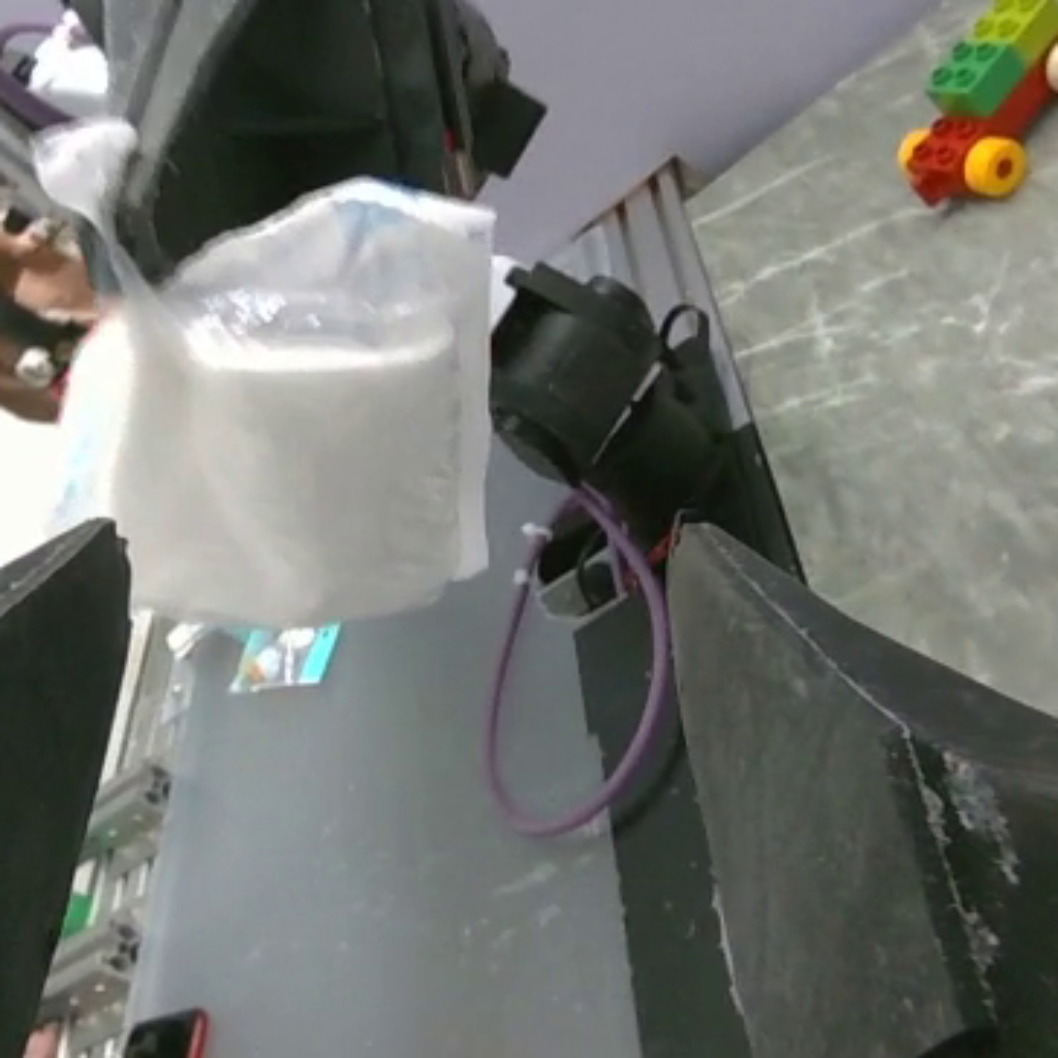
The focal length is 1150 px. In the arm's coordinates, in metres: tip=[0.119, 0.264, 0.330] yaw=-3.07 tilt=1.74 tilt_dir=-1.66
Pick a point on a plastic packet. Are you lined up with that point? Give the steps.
Plastic packet: at (274, 408)
Spot straight below the gripper: right of the picture
Error right in the picture ≈ -0.015 m
Error up in the picture ≈ 0.030 m
Picture right, in the arm's axes = (cos(yaw), sin(yaw)) = (cos(-3.07), sin(-3.07)) = (-0.997, -0.072)
Picture up, in the arm's axes = (-sin(yaw), cos(yaw)) = (0.072, -0.997)
Move = error right · picture right + error up · picture up = -0.015 · (-0.997, -0.072) + 0.030 · (0.072, -0.997) = (0.017, -0.029) m
Target = tip + move = (0.119, 0.264) + (0.017, -0.029) = (0.136, 0.235) m
Distance to move = √(0.017² + (-0.029)²) = 0.034 m
Lined up (within 0.02 m)? 0.034 ≥ 0.02, so no
